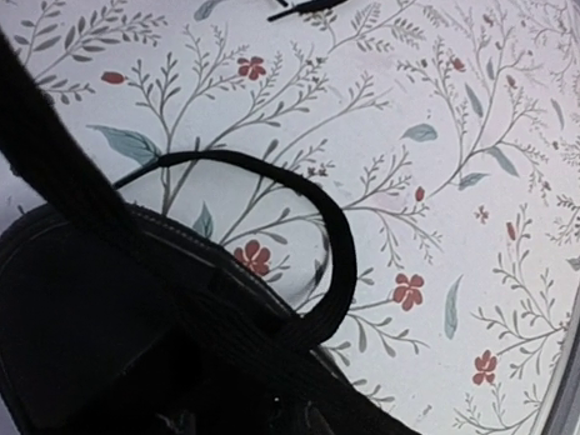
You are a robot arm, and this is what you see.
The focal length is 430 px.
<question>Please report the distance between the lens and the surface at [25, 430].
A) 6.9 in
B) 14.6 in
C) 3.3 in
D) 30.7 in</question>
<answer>C</answer>
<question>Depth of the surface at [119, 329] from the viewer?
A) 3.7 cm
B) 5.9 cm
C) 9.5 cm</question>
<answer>C</answer>
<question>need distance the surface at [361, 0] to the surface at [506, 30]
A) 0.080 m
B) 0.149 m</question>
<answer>B</answer>
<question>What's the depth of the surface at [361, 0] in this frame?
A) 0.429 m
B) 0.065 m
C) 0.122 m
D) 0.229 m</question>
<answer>D</answer>
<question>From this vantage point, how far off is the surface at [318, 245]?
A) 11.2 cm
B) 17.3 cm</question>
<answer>B</answer>
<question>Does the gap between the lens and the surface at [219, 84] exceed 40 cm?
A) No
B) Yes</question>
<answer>A</answer>
